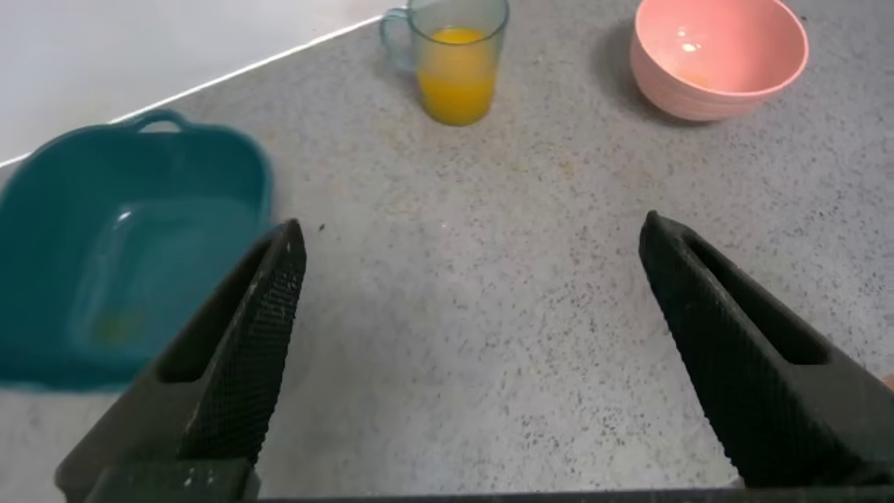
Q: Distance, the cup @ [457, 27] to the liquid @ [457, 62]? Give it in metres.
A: ~0.057 m
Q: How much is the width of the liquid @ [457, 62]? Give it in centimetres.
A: ~6.9 cm
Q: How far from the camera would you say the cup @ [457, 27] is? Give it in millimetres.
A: ~406 mm
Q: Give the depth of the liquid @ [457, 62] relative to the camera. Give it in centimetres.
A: ~37.2 cm
